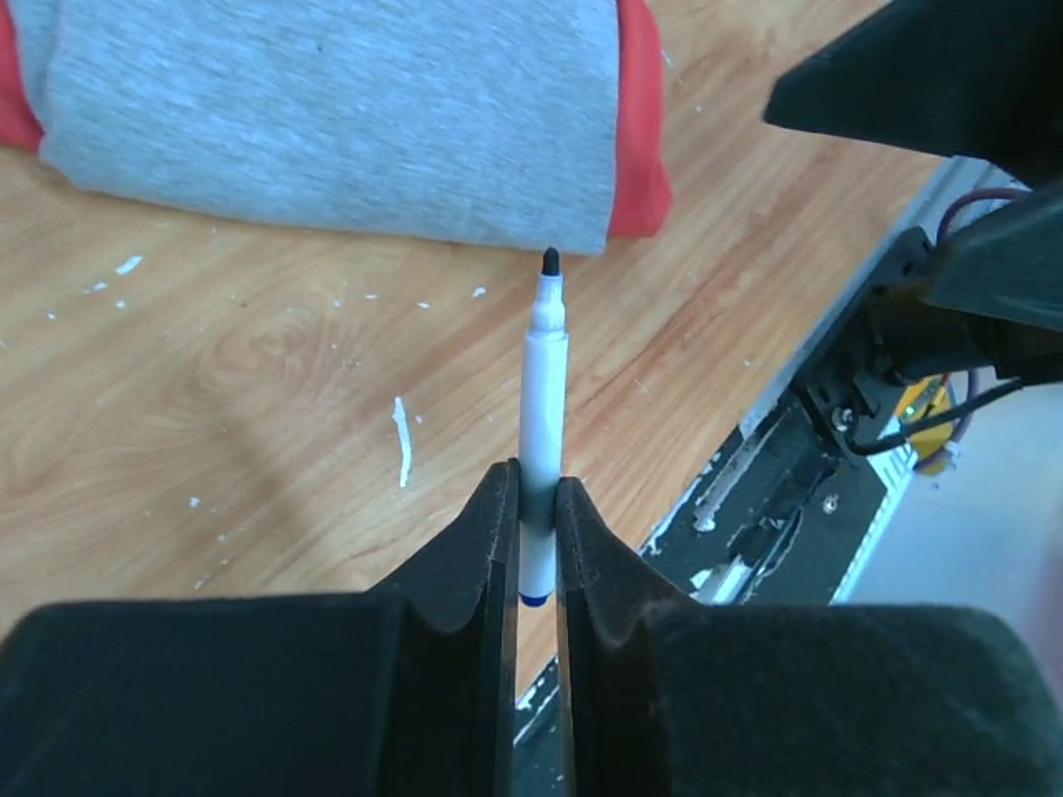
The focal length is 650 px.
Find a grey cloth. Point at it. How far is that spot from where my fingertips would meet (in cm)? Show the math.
Where the fingertips would meet: at (538, 485), depth ~ 14.9 cm
Grey cloth: at (452, 120), depth ~ 23.6 cm
Ahead = object depth - fingertip depth = 23.6 - 14.9 = 8.7 cm
Right of the fingertips ~ -3.2 cm
Down from the fingertips ~ -12.2 cm
Distance = sqrt(ahead**2 + right**2 + down**2) = sqrt(8.7**2 + (-3.2)**2 + (-12.2)**2) = 15.3 cm
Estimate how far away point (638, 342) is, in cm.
31.7
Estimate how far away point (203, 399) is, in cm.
21.2
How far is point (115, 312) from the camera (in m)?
0.201
